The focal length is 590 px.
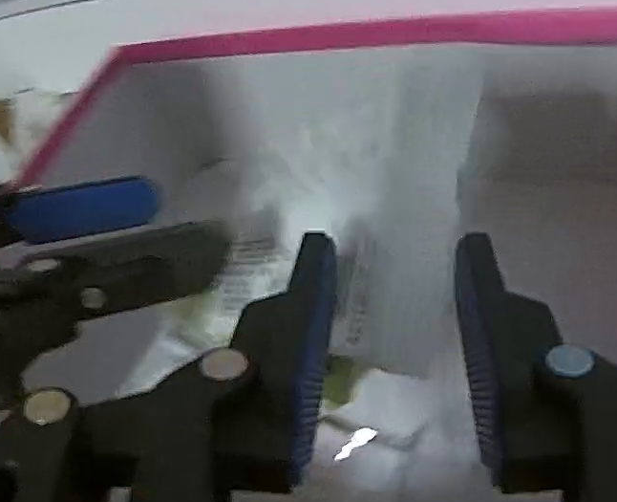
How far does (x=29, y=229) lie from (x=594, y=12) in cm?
21.8

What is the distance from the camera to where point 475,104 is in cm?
24.2

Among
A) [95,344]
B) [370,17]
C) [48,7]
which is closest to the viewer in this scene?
[370,17]

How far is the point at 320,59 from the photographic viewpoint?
25.9cm

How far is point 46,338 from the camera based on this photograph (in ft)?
0.392

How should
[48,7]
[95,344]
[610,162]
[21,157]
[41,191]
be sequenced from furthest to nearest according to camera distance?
[21,157] > [48,7] > [95,344] > [610,162] > [41,191]

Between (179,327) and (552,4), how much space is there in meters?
0.249

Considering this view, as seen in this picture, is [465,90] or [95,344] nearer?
[465,90]

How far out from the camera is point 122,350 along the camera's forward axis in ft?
1.073

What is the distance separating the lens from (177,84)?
32.7cm

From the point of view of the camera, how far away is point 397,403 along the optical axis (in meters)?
0.247

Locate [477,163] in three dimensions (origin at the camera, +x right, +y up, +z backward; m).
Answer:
(0.081, 0.041, -0.274)

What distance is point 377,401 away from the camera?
25.2 centimetres

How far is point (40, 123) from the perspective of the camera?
1.533 ft

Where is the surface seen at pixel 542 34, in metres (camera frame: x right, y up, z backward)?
(0.087, 0.078, -0.195)

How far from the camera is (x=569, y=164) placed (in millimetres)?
249

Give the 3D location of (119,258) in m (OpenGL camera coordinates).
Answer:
(-0.048, -0.004, -0.144)

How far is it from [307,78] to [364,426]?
0.163 metres

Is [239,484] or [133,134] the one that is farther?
[133,134]

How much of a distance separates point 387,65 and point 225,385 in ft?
0.650

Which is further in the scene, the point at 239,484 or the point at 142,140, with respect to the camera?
the point at 142,140

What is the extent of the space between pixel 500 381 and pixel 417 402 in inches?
6.68

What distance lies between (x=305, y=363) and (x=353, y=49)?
0.625 ft
